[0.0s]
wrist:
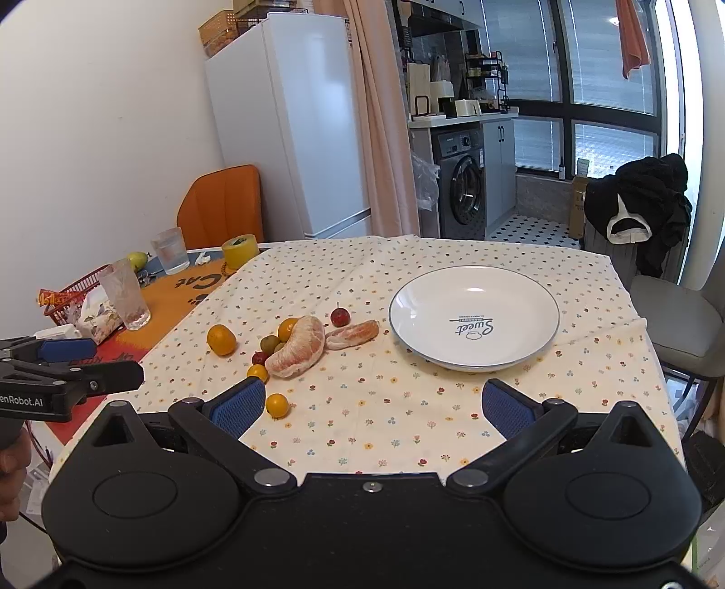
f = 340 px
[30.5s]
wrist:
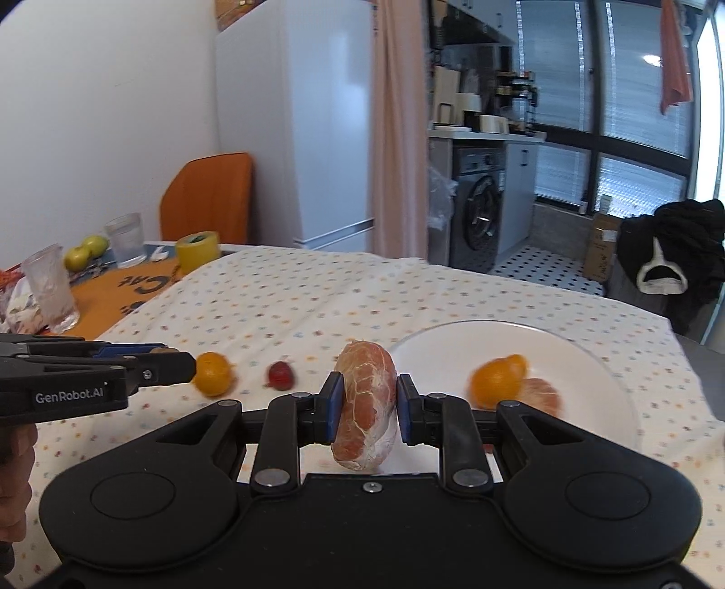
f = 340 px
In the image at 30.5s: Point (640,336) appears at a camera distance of 12.7 inches.
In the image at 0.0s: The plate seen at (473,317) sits 16.9 inches from the camera.
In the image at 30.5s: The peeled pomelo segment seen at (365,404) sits 4.8 inches from the camera.
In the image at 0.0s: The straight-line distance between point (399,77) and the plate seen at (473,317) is 49.1 inches.
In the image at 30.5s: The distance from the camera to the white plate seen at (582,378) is 9.5 inches.
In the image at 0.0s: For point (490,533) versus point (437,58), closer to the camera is point (490,533).
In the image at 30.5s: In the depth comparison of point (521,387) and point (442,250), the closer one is point (521,387).
